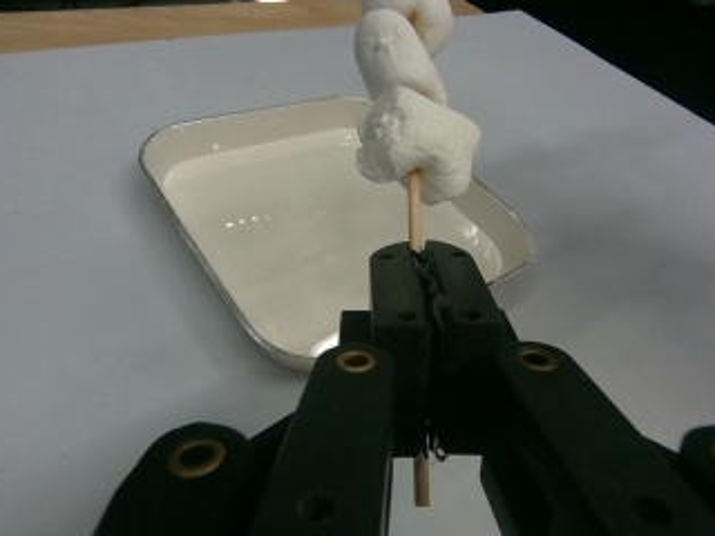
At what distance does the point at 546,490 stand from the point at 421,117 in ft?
0.254

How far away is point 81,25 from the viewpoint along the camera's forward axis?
1.176 feet

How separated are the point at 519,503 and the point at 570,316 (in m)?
0.188

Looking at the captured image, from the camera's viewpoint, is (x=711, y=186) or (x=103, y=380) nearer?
(x=103, y=380)

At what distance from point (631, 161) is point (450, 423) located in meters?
0.347

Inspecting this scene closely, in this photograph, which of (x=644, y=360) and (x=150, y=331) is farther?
(x=644, y=360)

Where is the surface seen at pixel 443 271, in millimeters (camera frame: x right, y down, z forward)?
(16, 1, 91)

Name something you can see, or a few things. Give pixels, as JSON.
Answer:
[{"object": "thin wooden skewer", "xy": [414, 211]}]

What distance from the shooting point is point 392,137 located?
105 mm

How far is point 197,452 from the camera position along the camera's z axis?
5.9 cm

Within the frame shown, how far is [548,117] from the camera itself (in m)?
0.371

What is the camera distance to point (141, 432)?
15.8 cm

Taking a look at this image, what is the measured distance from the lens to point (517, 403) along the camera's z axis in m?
0.063

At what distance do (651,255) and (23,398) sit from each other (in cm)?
30.9

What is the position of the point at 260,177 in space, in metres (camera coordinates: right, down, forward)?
(-0.050, -0.047, 0.252)

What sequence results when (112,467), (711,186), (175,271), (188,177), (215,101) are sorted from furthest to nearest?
(711,186), (215,101), (188,177), (175,271), (112,467)

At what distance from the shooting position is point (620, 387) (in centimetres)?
20.9

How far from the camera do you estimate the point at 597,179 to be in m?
0.323
